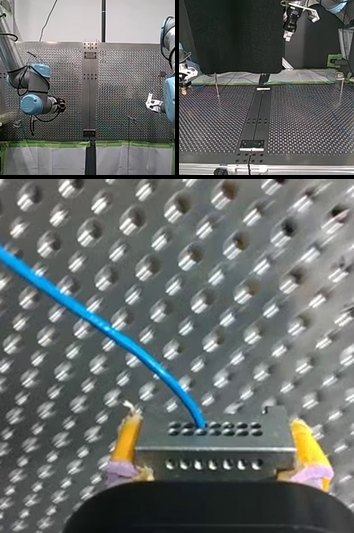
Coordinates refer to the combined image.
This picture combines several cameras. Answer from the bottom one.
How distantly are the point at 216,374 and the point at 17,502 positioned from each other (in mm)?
163

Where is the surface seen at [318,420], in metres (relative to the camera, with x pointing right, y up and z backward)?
(0.070, -0.032, -0.216)

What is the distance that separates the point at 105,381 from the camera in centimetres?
23.1

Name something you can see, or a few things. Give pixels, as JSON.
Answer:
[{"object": "blue cable", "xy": [65, 302]}]

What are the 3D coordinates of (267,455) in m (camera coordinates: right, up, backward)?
(0.023, -0.025, -0.110)

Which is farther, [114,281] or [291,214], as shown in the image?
[114,281]

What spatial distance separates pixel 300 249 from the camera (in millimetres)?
181

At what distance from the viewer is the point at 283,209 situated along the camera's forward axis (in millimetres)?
175

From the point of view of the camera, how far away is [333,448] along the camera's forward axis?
223 mm

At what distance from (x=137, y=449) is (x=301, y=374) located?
0.379 feet

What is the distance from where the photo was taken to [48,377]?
236mm

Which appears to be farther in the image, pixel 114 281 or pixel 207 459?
pixel 114 281

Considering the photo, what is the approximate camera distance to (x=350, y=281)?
7.18 inches

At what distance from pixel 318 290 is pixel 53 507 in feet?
0.692

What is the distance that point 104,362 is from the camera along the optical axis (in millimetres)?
226

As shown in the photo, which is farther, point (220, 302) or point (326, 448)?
point (326, 448)

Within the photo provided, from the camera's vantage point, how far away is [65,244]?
0.658 feet

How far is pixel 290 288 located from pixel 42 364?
13.0 cm
